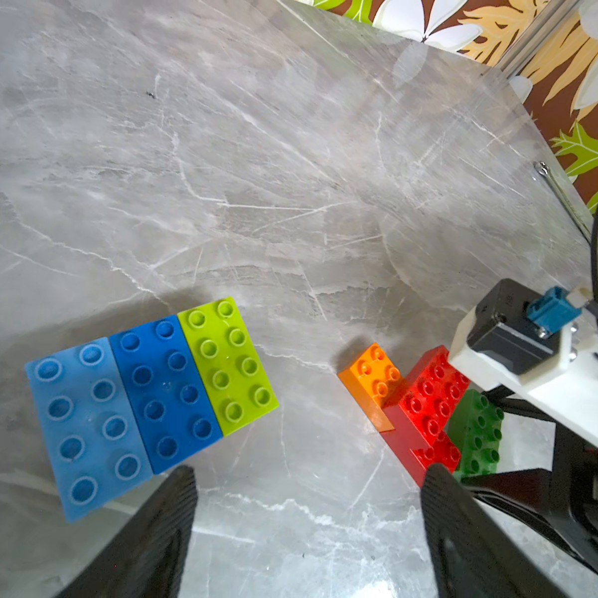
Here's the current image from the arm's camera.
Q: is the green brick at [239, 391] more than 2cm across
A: Yes
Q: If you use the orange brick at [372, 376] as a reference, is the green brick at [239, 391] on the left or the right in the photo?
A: Left
